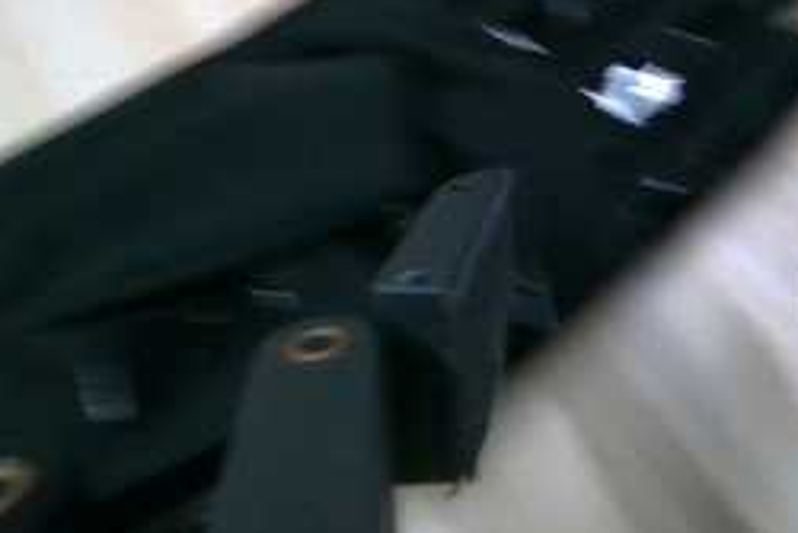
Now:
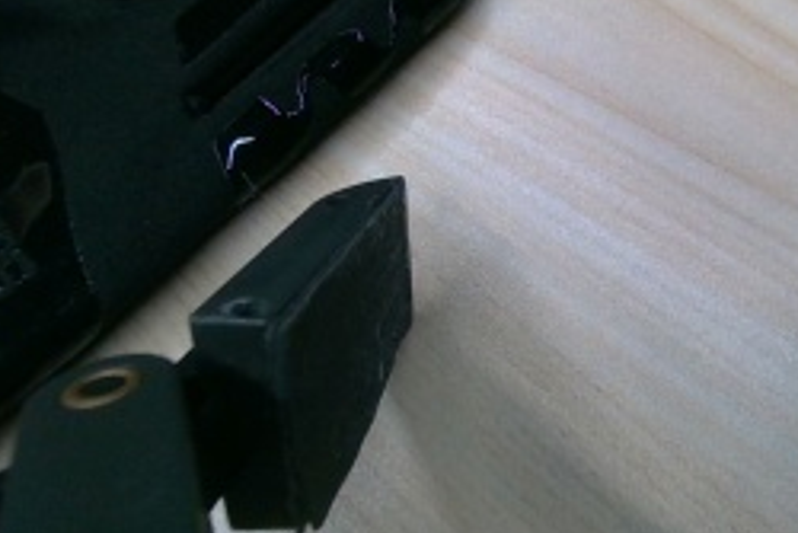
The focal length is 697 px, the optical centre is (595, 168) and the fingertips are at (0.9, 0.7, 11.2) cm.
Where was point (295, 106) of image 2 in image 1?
[674, 184]
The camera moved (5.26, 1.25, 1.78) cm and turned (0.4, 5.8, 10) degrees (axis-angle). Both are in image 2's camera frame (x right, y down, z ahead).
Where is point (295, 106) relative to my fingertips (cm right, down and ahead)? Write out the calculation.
Match in image 1: (674, 184)
Lens distortion: small
With the camera's turn undone = (674, 184) rotated by (-0.4, -5.8, -10) degrees = (605, 181)
Disparity in x = 605 - 295 = 310 px
Pixels from centre = 605 - 595 = 10 px
Depth = (focal length * move right - pixels from centre * move ahead) / disparity = (697 * 5.26 - 10 * 1.78) / 310 = (3666.22 - 17.8) / 310 = 3648.42 / 310 = 11.8 cm
Right of the camera = (x - centre x) * depth / focal length = (295 - 595) * 11.8 / 697 = -5.1 cm
Down from the camera = (y - centre y) * depth / focal length = (106 - 168) * 11.8 / 697 = -1.0 cm
Offset = (right, down, depth) - fingertips = (-5.1, -1.0, 11.8) - (0.9, 0.7, 11.2) = (-6.0, -1.7, 0.6) cm
Is that point where the fingertips would close? no
